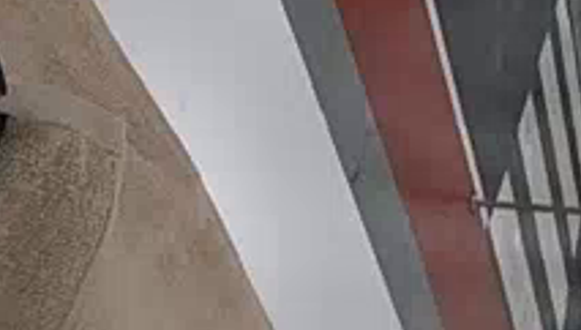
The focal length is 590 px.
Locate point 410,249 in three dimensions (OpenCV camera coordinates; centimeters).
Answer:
(52.9, 37.6, 285.3)

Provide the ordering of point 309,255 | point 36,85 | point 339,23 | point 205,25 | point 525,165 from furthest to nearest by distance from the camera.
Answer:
point 525,165 > point 339,23 > point 309,255 > point 205,25 > point 36,85

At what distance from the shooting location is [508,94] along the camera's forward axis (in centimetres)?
420.1

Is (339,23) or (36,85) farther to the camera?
(339,23)

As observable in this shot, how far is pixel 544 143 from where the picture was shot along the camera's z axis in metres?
5.03

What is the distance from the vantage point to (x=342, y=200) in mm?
537

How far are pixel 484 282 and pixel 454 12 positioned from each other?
1611 mm

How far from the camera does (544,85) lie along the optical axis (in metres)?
5.08

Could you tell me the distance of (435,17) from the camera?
3.06 metres

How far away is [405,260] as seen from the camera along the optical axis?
279.9 centimetres

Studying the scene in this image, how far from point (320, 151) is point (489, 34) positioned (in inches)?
142.80

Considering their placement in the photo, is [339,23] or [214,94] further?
[339,23]

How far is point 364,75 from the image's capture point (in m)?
2.42

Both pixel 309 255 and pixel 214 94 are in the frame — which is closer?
pixel 214 94

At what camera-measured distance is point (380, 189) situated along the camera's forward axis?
2.57 metres

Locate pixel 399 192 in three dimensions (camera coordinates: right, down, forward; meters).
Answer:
(0.468, 0.113, 2.744)

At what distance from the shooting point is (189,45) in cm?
36.6

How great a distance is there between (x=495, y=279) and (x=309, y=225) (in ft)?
12.19

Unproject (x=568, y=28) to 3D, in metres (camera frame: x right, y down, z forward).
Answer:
(2.651, -1.336, 6.022)

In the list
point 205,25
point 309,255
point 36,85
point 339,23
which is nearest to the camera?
point 36,85

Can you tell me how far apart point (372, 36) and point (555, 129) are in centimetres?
344.6

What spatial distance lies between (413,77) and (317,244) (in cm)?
245.3

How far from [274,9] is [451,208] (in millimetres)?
3001
